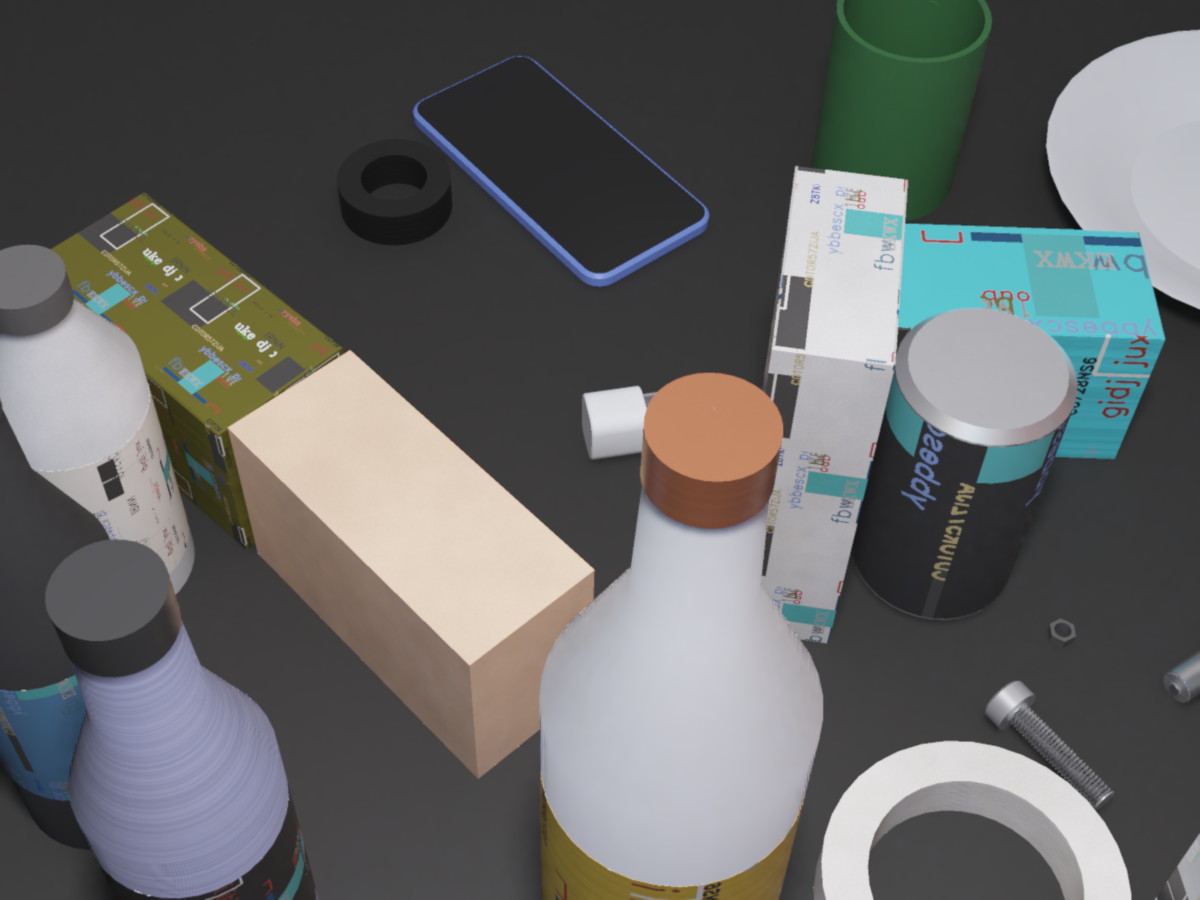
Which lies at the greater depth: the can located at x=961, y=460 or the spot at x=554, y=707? the can located at x=961, y=460
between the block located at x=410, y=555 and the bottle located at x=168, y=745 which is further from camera the block
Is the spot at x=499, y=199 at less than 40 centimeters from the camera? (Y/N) N
